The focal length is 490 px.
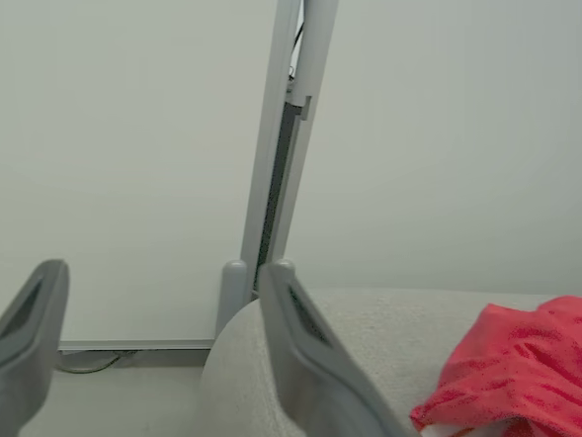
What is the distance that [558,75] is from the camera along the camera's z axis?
2.576 ft

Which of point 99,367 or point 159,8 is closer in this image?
point 159,8

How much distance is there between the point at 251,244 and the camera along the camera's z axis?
0.767 metres

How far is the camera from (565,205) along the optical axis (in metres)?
0.898

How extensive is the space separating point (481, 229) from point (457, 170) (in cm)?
12.6

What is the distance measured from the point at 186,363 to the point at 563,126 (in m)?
0.710

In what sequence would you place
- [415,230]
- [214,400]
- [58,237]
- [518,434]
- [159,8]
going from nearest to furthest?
1. [518,434]
2. [214,400]
3. [159,8]
4. [58,237]
5. [415,230]

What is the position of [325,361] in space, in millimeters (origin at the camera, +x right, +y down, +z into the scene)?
(5, 23, 80)

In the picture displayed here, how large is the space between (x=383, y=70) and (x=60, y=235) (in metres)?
0.506

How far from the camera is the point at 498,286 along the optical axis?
0.940 metres

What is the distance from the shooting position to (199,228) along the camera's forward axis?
0.727m

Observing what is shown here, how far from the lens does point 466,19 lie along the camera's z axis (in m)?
0.707

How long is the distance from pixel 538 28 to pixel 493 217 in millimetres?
281

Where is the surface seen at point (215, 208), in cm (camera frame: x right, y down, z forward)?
(-11.2, -1.6, 72.1)

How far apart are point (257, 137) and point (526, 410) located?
51.2cm

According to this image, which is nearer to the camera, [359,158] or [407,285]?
[359,158]

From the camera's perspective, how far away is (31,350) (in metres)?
0.071

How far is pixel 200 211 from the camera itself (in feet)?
2.342

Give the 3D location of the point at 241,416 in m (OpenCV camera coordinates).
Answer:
(-0.039, 0.161, 0.386)

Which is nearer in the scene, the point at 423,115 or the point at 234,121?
the point at 234,121

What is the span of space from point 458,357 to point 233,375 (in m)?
0.191

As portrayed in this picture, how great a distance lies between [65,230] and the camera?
0.660m

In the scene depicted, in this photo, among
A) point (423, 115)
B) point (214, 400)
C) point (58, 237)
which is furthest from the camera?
point (423, 115)
